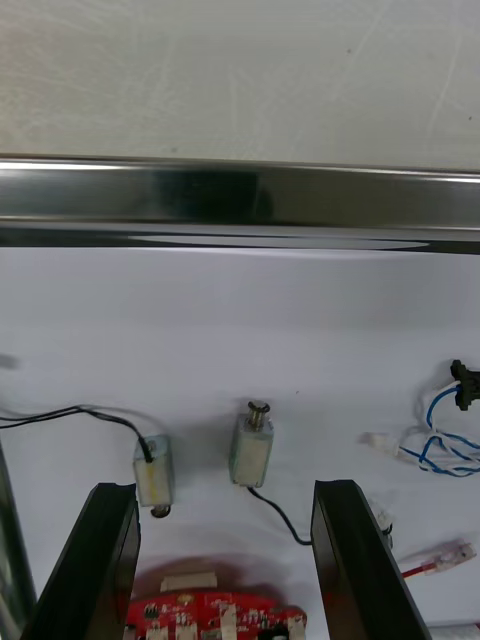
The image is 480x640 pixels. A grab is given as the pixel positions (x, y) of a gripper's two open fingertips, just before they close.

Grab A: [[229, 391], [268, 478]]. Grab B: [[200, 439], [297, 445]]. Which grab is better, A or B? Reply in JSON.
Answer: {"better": "B", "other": "slips"}

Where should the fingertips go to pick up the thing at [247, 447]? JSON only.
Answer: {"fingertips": [[197, 440], [299, 441]]}

